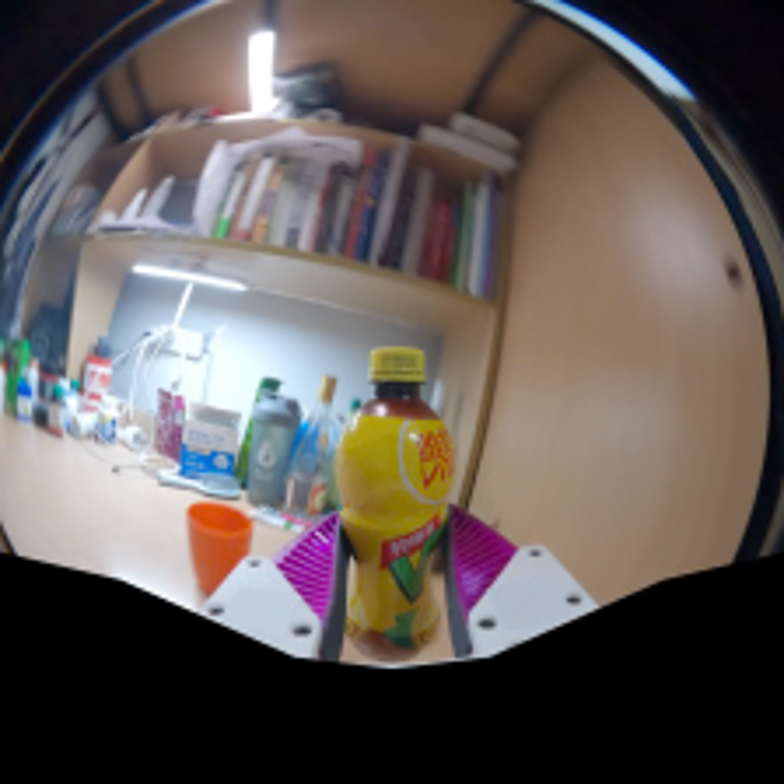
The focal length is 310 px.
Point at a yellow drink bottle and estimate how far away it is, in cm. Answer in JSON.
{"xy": [397, 491], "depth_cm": 10.1}
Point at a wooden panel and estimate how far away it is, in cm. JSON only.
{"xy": [614, 316], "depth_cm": 26.9}
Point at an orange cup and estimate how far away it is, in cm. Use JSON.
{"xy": [218, 547], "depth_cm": 22.7}
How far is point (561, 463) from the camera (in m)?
0.319
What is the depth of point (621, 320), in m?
0.257
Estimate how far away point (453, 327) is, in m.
0.702
